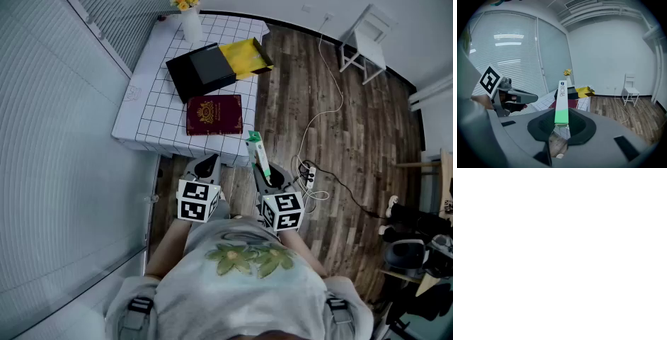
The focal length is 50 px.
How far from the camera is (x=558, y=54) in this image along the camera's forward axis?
1078mm

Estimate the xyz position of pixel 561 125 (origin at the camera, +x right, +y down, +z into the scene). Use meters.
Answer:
(-0.001, 0.084, 0.082)

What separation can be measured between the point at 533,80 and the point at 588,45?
1.758 meters

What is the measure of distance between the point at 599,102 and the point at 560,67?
1.618 metres

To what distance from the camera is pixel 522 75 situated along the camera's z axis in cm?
54.6

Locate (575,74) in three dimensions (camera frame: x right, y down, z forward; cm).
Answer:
(44.6, -31.6, 165.4)

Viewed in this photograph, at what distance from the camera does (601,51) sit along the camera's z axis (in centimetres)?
109.5

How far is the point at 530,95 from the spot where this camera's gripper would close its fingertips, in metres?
0.111

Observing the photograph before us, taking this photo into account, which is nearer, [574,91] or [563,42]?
[574,91]

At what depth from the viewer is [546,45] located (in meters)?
0.812

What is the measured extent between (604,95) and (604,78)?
0.653m

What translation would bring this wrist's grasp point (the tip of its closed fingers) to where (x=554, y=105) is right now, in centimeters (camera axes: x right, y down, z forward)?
(-6.1, 13.9, 30.9)

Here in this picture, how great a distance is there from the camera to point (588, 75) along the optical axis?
4.852 ft

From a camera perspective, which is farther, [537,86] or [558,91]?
[537,86]

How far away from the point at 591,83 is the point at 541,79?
1.513 meters

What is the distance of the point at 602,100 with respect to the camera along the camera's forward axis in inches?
52.37

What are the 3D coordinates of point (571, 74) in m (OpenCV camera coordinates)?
(0.282, -0.287, 1.573)

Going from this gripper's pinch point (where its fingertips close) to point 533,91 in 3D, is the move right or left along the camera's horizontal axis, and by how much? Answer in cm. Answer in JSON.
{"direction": "left", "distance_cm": 41.3}

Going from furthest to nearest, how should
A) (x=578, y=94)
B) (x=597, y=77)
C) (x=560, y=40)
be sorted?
(x=597, y=77) → (x=560, y=40) → (x=578, y=94)

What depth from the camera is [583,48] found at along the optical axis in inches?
51.32

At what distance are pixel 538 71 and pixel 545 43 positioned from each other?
587 millimetres

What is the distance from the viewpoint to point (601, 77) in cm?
131.1

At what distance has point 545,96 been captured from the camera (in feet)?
2.370

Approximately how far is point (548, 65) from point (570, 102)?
758 millimetres

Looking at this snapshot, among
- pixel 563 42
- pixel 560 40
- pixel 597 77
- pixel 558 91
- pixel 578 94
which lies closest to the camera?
pixel 558 91

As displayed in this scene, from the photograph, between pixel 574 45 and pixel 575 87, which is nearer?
pixel 575 87

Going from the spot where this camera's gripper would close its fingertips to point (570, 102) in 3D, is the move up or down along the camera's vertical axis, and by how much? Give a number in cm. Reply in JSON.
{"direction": "down", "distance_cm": 11.1}
